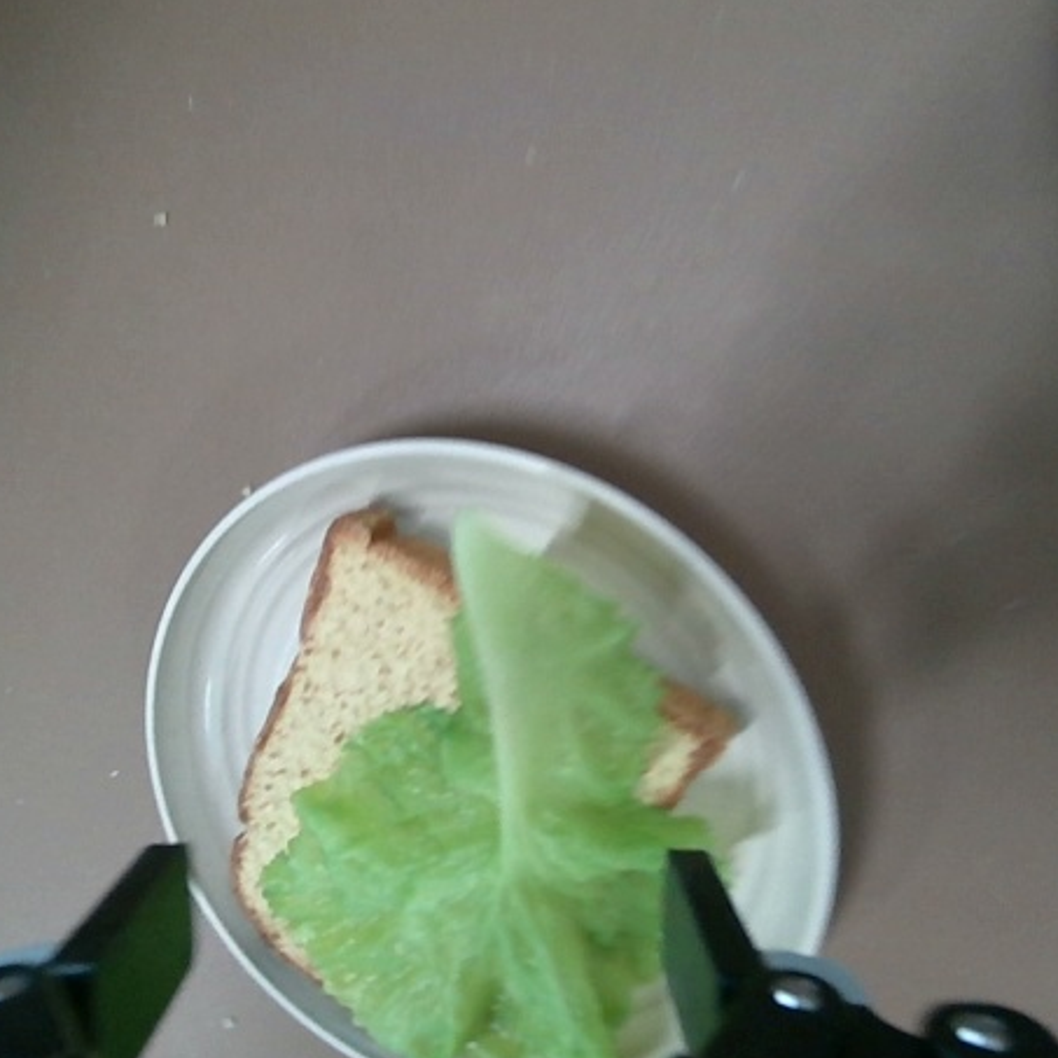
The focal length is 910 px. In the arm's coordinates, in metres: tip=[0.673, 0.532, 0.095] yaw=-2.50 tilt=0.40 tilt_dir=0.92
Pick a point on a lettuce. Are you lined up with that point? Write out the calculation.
Lettuce: at (468, 884)
Where the gripper would land: (524, 770)
Error right in the picture ≈ -0.017 m
Error up in the picture ≈ -0.036 m
Picture right, in the arm's axes = (cos(yaw), sin(yaw)) = (cos(-2.50), sin(-2.50)) = (-0.801, -0.598)
Picture up, in the arm's axes = (-sin(yaw), cos(yaw)) = (0.598, -0.801)
Move = error right · picture right + error up · picture up = -0.017 · (-0.801, -0.598) + (-0.036) · (0.598, -0.801) = (-0.008, 0.039) m
New position = tip + move = (0.673, 0.532) + (-0.008, 0.039) = (0.665, 0.571) m
Distance to move = √((-0.008)² + 0.039²) = 0.040 m
Lined up (within 0.02 m)? 0.040 ≥ 0.02, so no
